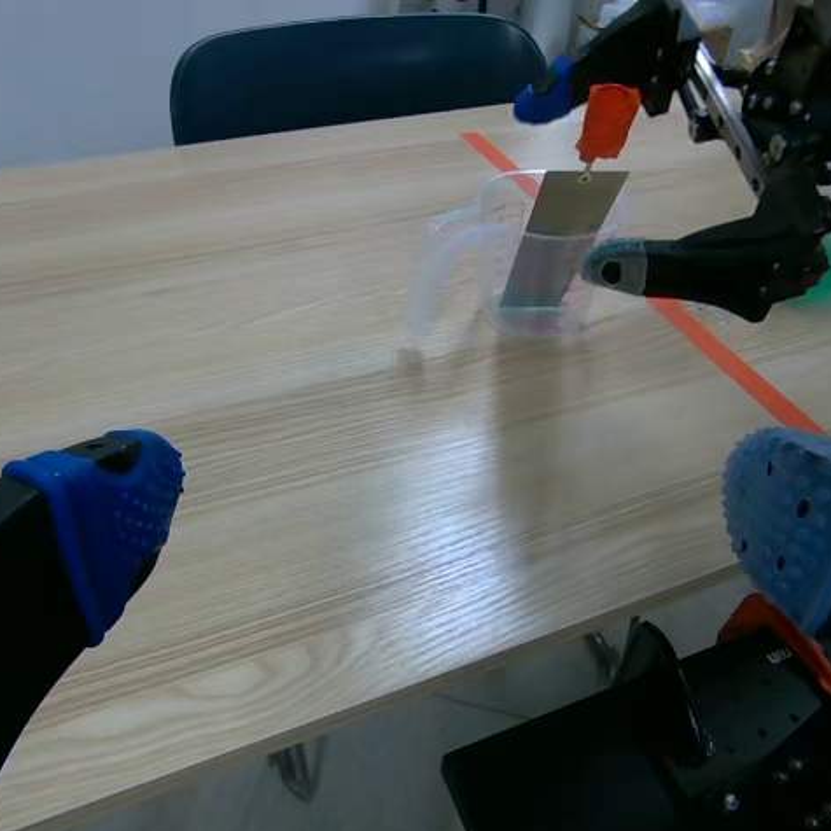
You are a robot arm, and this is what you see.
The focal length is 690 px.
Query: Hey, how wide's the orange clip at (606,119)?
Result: 0.022 m
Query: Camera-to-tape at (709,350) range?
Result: 0.463 m
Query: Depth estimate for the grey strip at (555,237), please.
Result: 0.396 m
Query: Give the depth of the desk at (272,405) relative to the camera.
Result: 0.417 m
